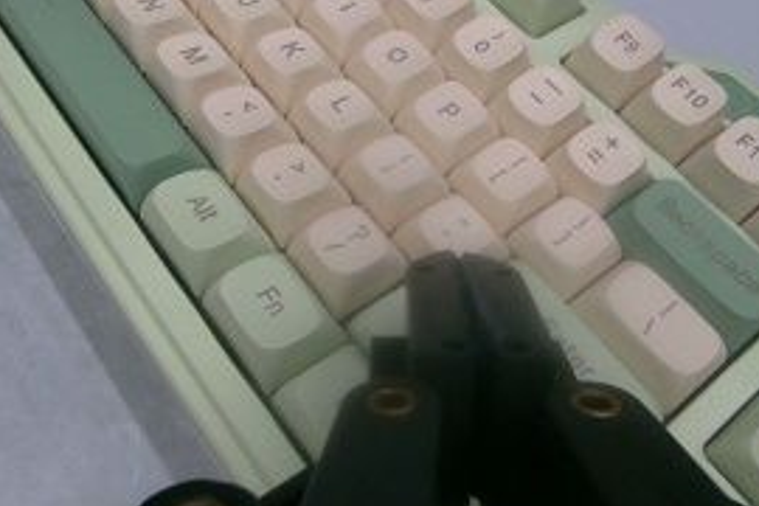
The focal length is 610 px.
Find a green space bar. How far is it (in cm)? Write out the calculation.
Pixel: (144, 150)
Endpoints: (46, 86), (112, 37)
Apparent size = √((112 - 46)² + (86 - 37)²) = 82 px
Physical size ≈ 1.7 cm
Distance from the camera = focal length × physical size / apparent size = 610 × 1.7 / 82 = 12.6 cm
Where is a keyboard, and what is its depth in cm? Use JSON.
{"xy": [293, 119], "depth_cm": 13.0}
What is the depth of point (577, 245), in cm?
12.0
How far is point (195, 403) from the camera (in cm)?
10.6
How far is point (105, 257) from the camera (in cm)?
11.6
